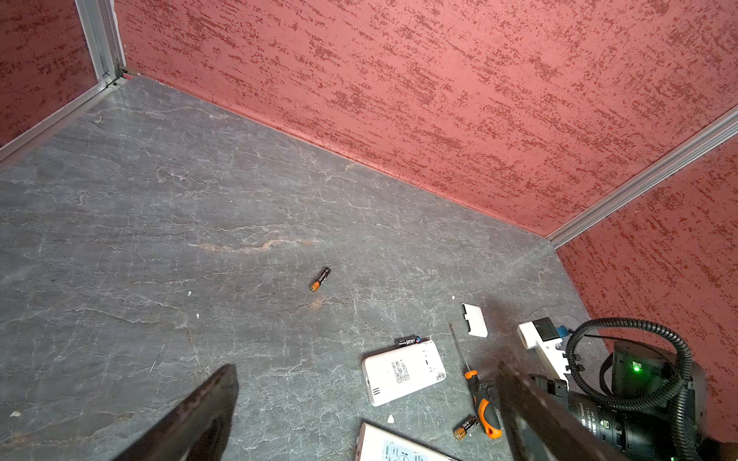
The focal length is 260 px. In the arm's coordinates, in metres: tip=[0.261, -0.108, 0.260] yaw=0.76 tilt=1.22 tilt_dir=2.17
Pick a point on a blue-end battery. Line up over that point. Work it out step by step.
Blue-end battery: pixel (413, 340)
Spot straight below the gripper: (260, 442)
Error right in the image ≈ 0.196 m
Error up in the image ≈ 0.121 m
Image right, in the arm's axes = (cos(yaw), sin(yaw)) = (cos(0.76), sin(0.76)) = (0.725, 0.689)
Image up, in the arm's axes = (-sin(yaw), cos(yaw)) = (-0.689, 0.725)
Move = error right × image right + error up × image up = 0.196 × (0.725, 0.689) + 0.121 × (-0.689, 0.725) = (0.059, 0.223) m
Target = tip + move = (0.261, -0.108) + (0.059, 0.223) = (0.320, 0.115) m
Length of the move = √(0.059² + 0.223²) = 0.231 m
Lined up before moving (within 0.02 m)? 0.231 ≥ 0.02, so no
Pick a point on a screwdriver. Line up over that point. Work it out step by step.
Screwdriver: pixel (482, 407)
Spot straight below the gripper: (260, 442)
Error right in the image ≈ 0.297 m
Error up in the image ≈ 0.042 m
Image right, in the arm's axes = (cos(yaw), sin(yaw)) = (cos(0.76), sin(0.76)) = (0.725, 0.689)
Image up, in the arm's axes = (-sin(yaw), cos(yaw)) = (-0.689, 0.725)
Move = error right × image right + error up × image up = 0.297 × (0.725, 0.689) + 0.042 × (-0.689, 0.725) = (0.186, 0.235) m
Target = tip + move = (0.261, -0.108) + (0.186, 0.235) = (0.447, 0.127) m
Length of the move = √(0.186² + 0.235²) = 0.300 m
Lined up before moving (within 0.02 m)? 0.300 ≥ 0.02, so no
